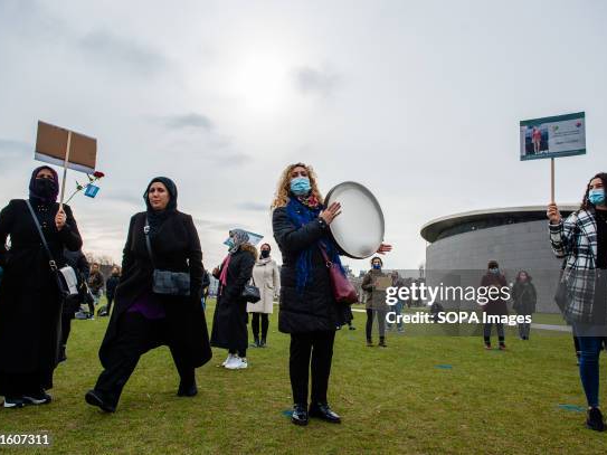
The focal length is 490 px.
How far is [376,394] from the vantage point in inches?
210

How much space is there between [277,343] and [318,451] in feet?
23.6

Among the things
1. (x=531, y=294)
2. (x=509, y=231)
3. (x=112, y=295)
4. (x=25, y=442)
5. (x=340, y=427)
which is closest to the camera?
(x=25, y=442)

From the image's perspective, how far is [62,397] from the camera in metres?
4.75

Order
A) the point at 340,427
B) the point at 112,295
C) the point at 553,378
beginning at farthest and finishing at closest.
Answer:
1. the point at 112,295
2. the point at 553,378
3. the point at 340,427

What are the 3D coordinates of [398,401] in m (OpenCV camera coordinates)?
(0.97, 1.78, 4.95)

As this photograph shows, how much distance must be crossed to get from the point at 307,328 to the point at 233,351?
3.66m

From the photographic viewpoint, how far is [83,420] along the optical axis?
154 inches

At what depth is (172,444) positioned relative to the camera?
339 centimetres

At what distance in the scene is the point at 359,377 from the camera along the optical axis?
6430 millimetres

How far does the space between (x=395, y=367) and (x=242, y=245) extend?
3015 millimetres

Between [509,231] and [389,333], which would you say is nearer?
[389,333]

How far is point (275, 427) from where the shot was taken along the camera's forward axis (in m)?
3.84

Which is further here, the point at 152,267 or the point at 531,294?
the point at 531,294

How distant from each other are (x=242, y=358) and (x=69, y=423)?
138 inches

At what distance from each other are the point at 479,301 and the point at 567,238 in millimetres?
7891

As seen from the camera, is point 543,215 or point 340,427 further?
point 543,215

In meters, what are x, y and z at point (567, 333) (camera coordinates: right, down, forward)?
(8.63, 3.48, 15.74)

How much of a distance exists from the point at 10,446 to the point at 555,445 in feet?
12.5

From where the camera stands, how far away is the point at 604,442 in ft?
12.1

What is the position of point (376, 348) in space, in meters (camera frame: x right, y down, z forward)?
(1.54, 2.56, 10.25)

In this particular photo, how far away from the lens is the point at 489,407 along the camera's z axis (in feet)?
15.7

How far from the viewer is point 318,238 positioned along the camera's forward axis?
377 cm
